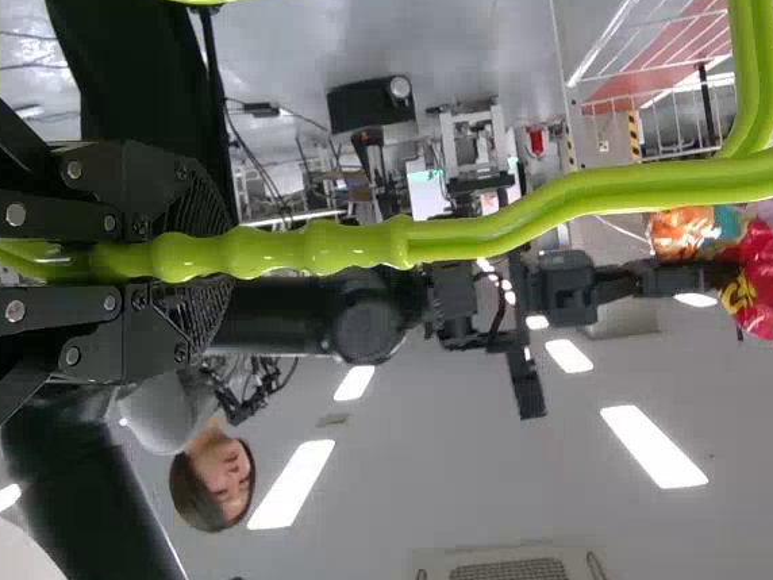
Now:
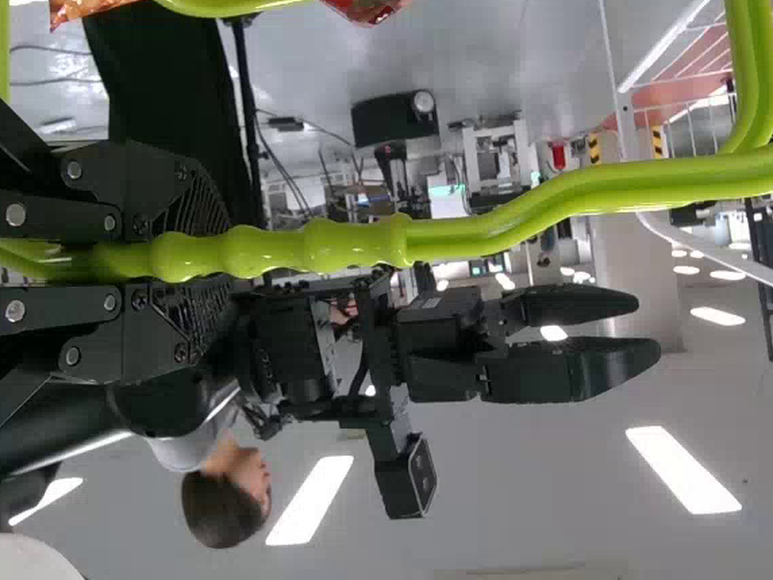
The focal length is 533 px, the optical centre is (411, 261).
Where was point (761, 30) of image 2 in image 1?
moved
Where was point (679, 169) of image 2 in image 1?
moved
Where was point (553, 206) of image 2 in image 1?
moved
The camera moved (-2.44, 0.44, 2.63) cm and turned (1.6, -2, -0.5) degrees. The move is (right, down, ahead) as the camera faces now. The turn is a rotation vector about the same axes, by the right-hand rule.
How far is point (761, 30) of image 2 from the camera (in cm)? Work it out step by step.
Same point in image 1: it moved, so can't triangulate
Estimated depth ≈ 18.1 cm
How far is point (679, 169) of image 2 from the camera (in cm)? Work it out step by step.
Same point in image 1: it moved, so can't triangulate
Estimated depth ≈ 14.4 cm
